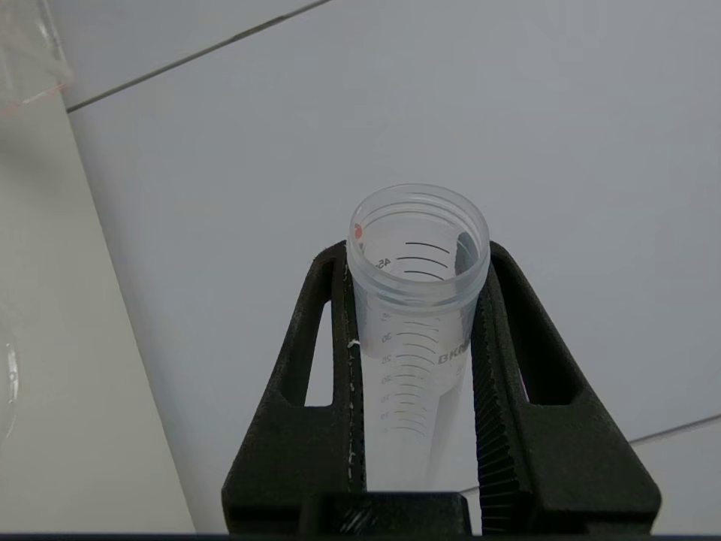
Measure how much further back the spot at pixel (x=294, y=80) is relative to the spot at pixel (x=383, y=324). 24.2 cm.
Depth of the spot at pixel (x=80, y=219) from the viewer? 37.6 cm.
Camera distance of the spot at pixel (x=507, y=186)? 36.3 cm.
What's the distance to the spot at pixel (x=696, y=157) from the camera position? 34.3 cm.
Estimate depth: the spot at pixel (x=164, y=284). 40.5 cm.
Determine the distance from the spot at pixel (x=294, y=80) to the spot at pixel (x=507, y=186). 18.7 cm.
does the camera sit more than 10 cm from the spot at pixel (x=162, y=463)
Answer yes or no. Yes.
